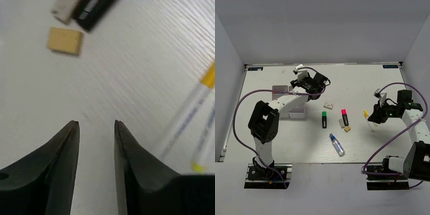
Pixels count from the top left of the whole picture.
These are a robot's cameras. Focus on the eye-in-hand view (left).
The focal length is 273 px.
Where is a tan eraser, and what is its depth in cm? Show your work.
Location: (65, 41)
Opposite edges: (47, 37), (82, 44)
Apparent span = √((82 - 47)² + (44 - 37)²) = 36 px
Real span ≈ 3.6 cm
Depth = focal length × real span / apparent span = 273 × 3.6 / 36 = 27.3 cm
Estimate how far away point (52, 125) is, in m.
0.283
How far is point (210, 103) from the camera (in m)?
0.238
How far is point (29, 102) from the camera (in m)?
0.291
